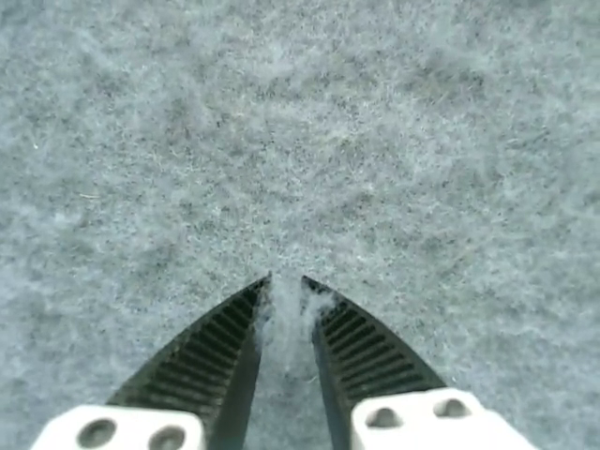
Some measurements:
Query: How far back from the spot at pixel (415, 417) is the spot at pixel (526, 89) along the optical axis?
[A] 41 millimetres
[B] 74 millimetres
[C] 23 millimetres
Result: [B]
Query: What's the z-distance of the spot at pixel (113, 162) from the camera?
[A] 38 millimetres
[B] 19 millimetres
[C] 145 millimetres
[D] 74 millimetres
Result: [C]
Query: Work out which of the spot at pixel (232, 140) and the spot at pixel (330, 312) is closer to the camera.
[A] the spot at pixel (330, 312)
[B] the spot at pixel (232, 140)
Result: [A]
